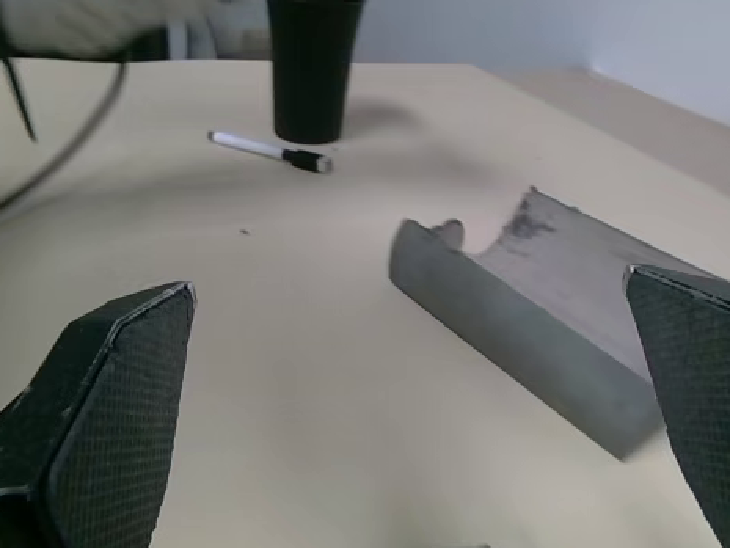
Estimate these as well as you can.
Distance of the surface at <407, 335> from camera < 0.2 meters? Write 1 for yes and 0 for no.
0
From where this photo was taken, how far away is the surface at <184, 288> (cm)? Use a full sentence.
The surface at <184, 288> appears at a camera distance of 9.7 centimeters.
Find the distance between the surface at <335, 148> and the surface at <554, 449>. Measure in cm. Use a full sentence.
distance from the surface at <335, 148> to the surface at <554, 449> is roughly 32.8 centimeters
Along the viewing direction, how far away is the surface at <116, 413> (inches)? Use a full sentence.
The distance between the lens and the surface at <116, 413> is 2.7 inches.
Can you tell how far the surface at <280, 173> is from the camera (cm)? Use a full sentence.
In camera coordinates, the surface at <280, 173> has a depth of 45.0 centimeters.
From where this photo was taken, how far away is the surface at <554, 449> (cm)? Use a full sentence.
The surface at <554, 449> lies at roughly 24.8 centimeters from the camera.
